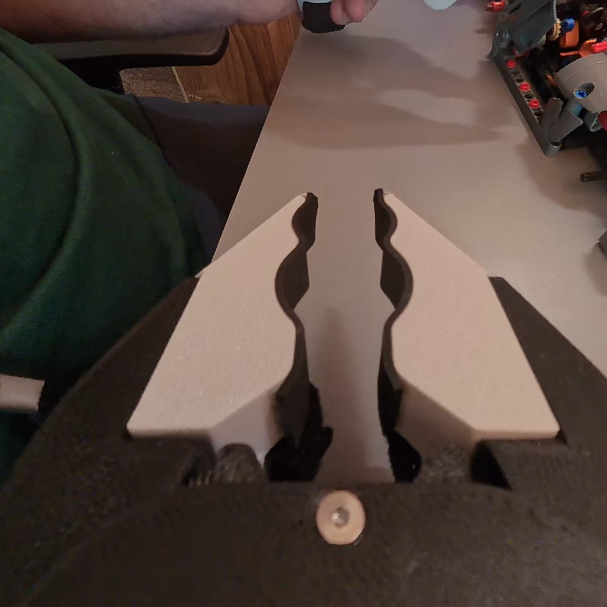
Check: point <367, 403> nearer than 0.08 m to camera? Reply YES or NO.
NO
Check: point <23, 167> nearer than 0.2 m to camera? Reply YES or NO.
YES
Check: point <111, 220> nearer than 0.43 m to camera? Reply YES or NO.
YES
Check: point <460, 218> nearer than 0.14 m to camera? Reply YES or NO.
NO
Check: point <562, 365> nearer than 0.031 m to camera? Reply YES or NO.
NO
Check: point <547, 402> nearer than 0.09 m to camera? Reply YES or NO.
YES
